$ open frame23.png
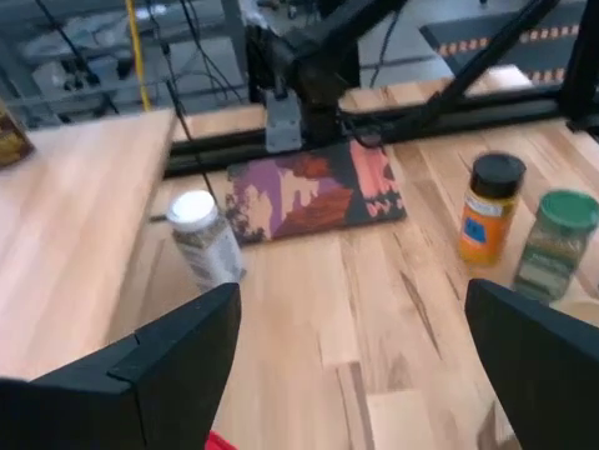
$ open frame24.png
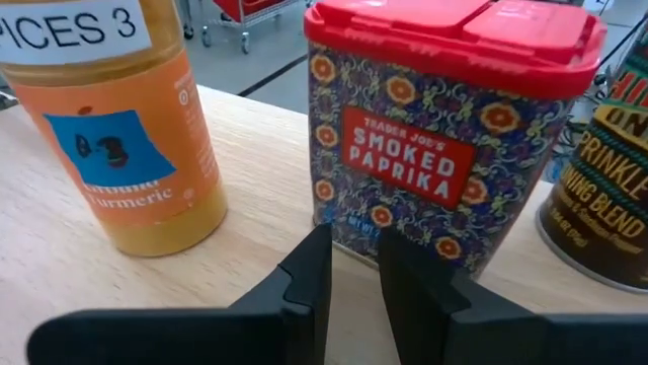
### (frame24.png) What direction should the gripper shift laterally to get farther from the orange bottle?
right

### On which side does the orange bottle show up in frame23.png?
right

